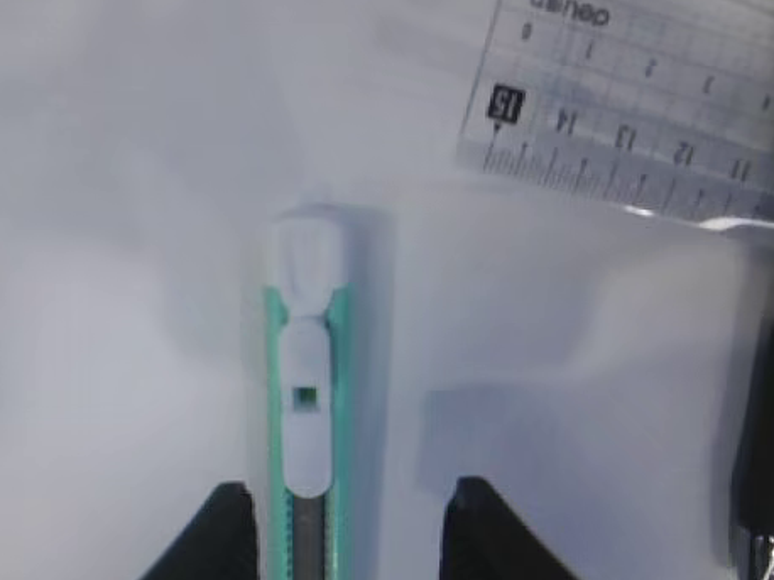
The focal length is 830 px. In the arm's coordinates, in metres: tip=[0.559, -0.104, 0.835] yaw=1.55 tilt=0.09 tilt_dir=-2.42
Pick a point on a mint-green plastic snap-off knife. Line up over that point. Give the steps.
Mint-green plastic snap-off knife: at (308, 303)
Where the gripper would land: (350, 410)
Offset right in the picture ≈ -0.007 m
Offset up in the picture ≈ 0.020 m
Picture right, in the arm's axes = (cos(yaw), sin(yaw)) = (cos(1.55), sin(1.55)) = (0.021, 1.000)
Picture up, in the arm's axes = (-sin(yaw), cos(yaw)) = (-1.000, 0.021)
Move = offset right × picture right + offset up × picture up = -0.007 × (0.021, 1.000) + 0.020 × (-1.000, 0.021) = (-0.020, -0.007) m
New position = tip + move = (0.559, -0.104) + (-0.020, -0.007) = (0.539, -0.111) m
Distance to move = √((-0.020)² + (-0.007)²) = 0.021 m
Lined up before moving (within 0.02 m)? 0.021 ≥ 0.02, so no
